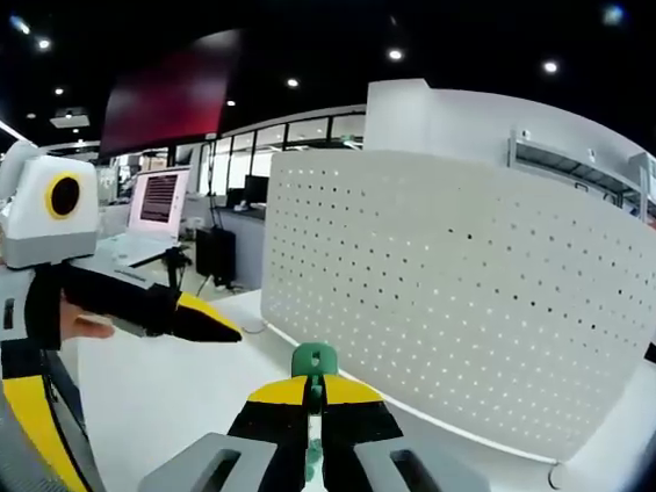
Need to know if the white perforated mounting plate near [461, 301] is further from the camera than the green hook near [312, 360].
Yes.
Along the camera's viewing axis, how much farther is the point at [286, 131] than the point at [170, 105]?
~3.871 metres.
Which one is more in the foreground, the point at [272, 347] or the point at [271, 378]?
The point at [271, 378].
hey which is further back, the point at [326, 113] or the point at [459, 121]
The point at [326, 113].
